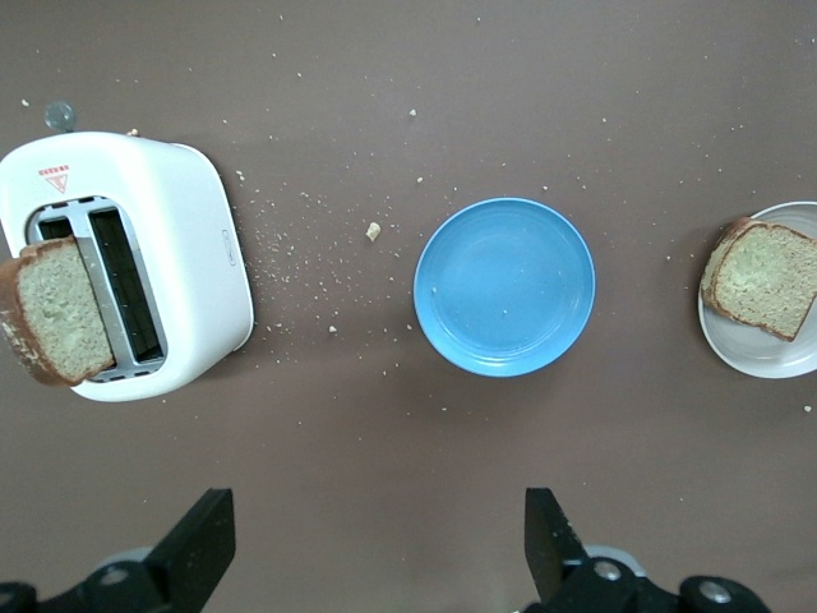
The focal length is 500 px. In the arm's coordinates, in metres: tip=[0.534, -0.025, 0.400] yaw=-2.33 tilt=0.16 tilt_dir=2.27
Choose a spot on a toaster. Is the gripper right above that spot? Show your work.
Toaster: at (180, 256)
Where the gripper would land: (409, 278)
Gap right in the picture ≈ -0.185 m
Gap up in the picture ≈ 0.049 m
Picture right, in the arm's axes = (cos(yaw), sin(yaw)) = (cos(-2.33), sin(-2.33)) = (-0.688, -0.725)
Picture up, in the arm's axes = (-sin(yaw), cos(yaw)) = (0.725, -0.688)
Move = gap right · picture right + gap up · picture up = -0.185 · (-0.688, -0.725) + 0.049 · (0.725, -0.688) = (0.163, 0.100) m
Target = tip + move = (0.534, -0.025) + (0.163, 0.100) = (0.697, 0.075) m
Distance to move = √(0.163² + 0.100²) = 0.191 m
Lined up (within 0.02 m)? 0.191 ≥ 0.02, so no
